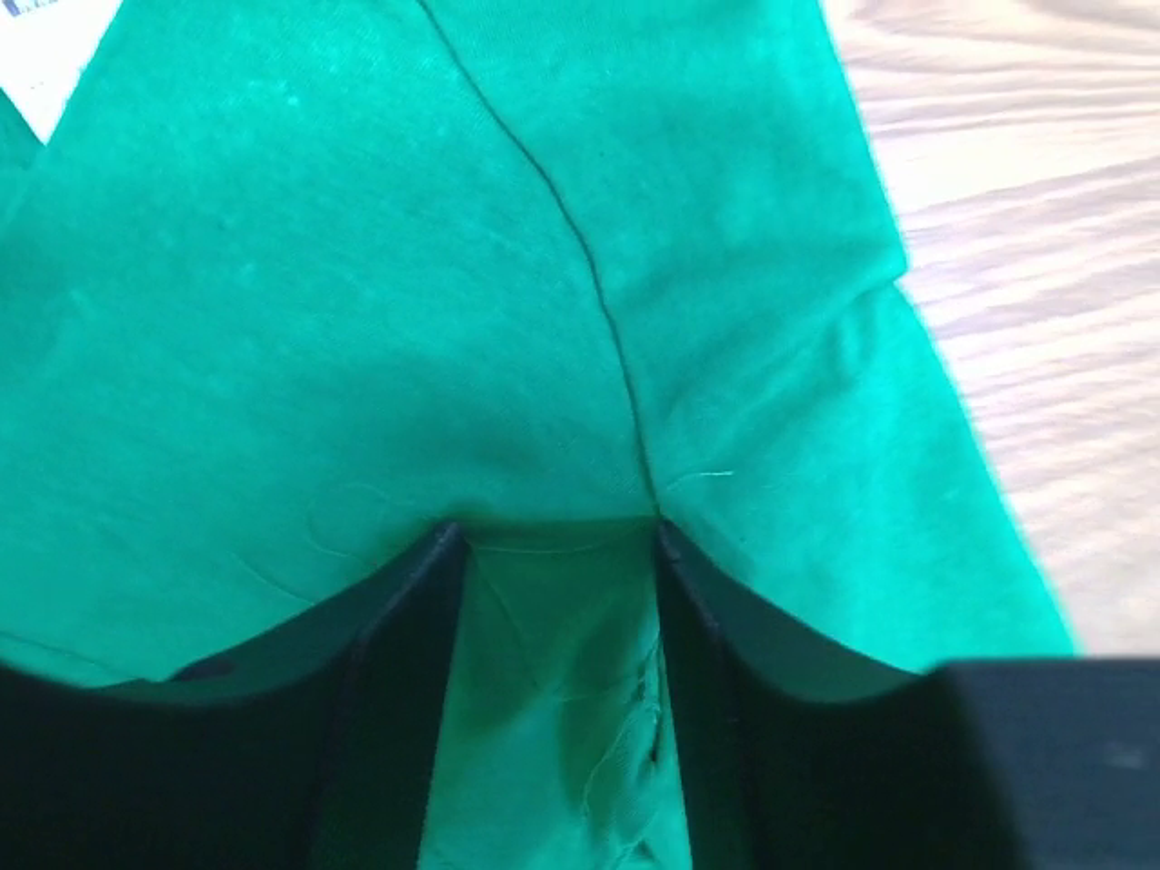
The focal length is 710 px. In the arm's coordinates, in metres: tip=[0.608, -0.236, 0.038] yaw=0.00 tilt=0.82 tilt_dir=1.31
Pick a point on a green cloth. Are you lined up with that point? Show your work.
Green cloth: at (537, 272)
Spot straight below the gripper: (551, 530)
Error right in the image ≈ -0.003 m
Error up in the image ≈ 0.054 m
Image right, in the arm's axes = (cos(yaw), sin(yaw)) = (cos(0.00), sin(0.00)) = (1.000, 0.000)
Image up, in the arm's axes = (-sin(yaw), cos(yaw)) = (0.000, 1.000)
Move = error right × image right + error up × image up = -0.003 × (1.000, 0.000) + 0.054 × (0.000, 1.000) = (-0.003, 0.054) m
Target = tip + move = (0.608, -0.236) + (-0.003, 0.054) = (0.605, -0.182) m
Distance to move = √((-0.003)² + 0.054²) = 0.054 m
Lined up (within 0.02 m)? 0.054 ≥ 0.02, so no
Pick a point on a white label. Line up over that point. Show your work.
White label: at (49, 37)
Spot straight below the gripper: (551, 530)
Error right in the image ≈ -0.086 m
Error up in the image ≈ 0.091 m
Image right, in the arm's axes = (cos(yaw), sin(yaw)) = (cos(0.00), sin(0.00)) = (1.000, 0.000)
Image up, in the arm's axes = (-sin(yaw), cos(yaw)) = (0.000, 1.000)
Move = error right × image right + error up × image up = -0.086 × (1.000, 0.000) + 0.091 × (0.000, 1.000) = (-0.086, 0.091) m
Target = tip + move = (0.608, -0.236) + (-0.086, 0.091) = (0.522, -0.145) m
Distance to move = √((-0.086)² + 0.091²) = 0.125 m
Lined up before moving (within 0.02 m)? 0.125 ≥ 0.02, so no
